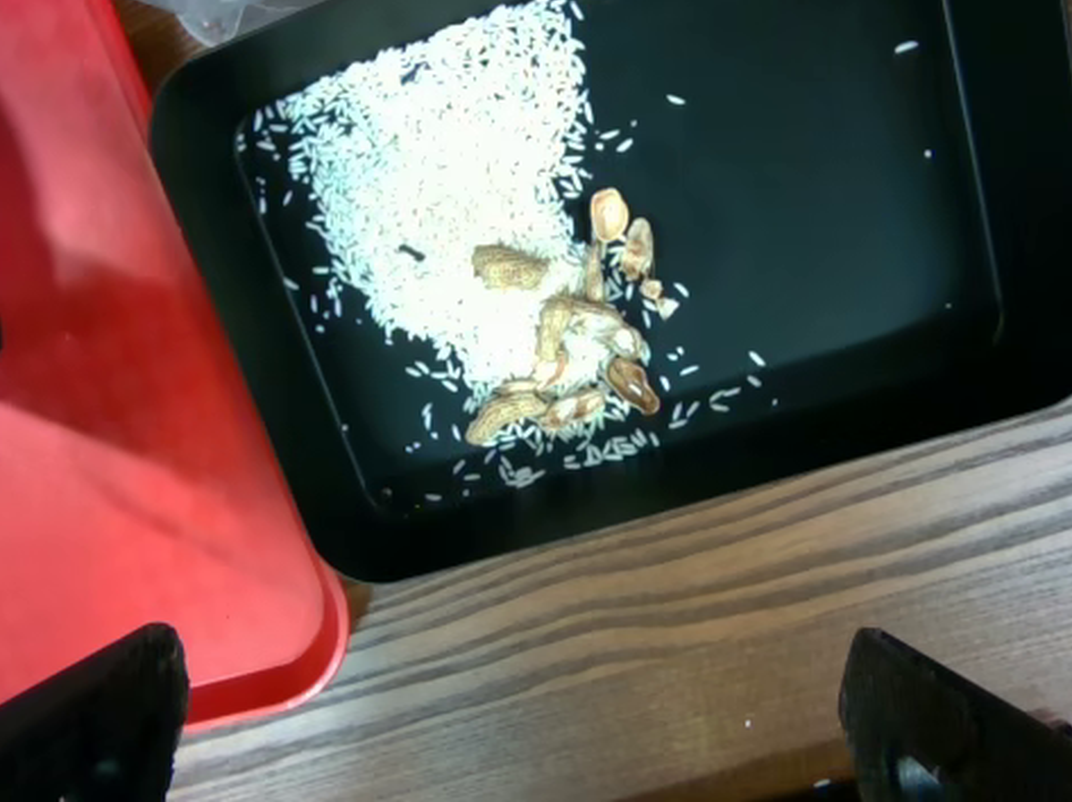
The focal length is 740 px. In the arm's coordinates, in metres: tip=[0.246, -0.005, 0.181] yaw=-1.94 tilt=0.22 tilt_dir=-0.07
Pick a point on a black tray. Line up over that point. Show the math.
Black tray: pixel (894, 261)
Where the gripper would land: (546, 378)
Error right in the picture ~ 0.121 m
Error up in the picture ~ 0.044 m
Picture right, in the arm's axes = (cos(yaw), sin(yaw)) = (cos(-1.94), sin(-1.94)) = (-0.361, -0.933)
Picture up, in the arm's axes = (-sin(yaw), cos(yaw)) = (0.933, -0.361)
Move = error right * picture right + error up * picture up = 0.121 * (-0.361, -0.933) + 0.044 * (0.933, -0.361) = (-0.003, -0.129) m
New position = tip + move = (0.246, -0.005) + (-0.003, -0.129) = (0.243, -0.134) m
Length of the move = sqrt((-0.003)**2 + (-0.129)**2) = 0.129 m
Lined up to begin with (within 0.02 m)? 0.129 >= 0.02, so no
